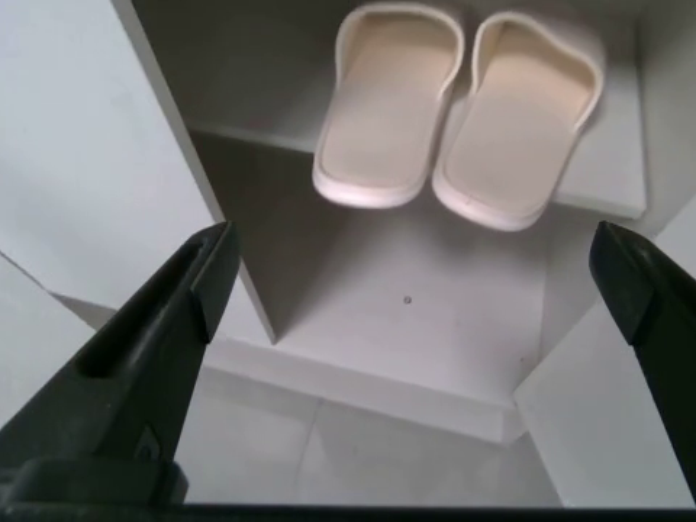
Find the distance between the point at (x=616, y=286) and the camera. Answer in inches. Depth: 4.2 in.
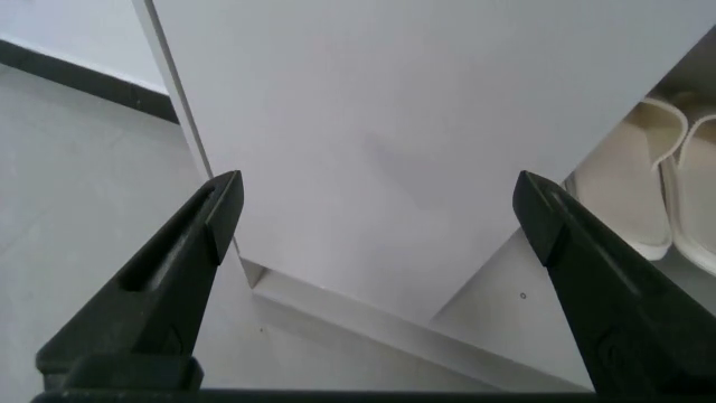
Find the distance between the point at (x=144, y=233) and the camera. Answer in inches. Depth: 22.3 in.
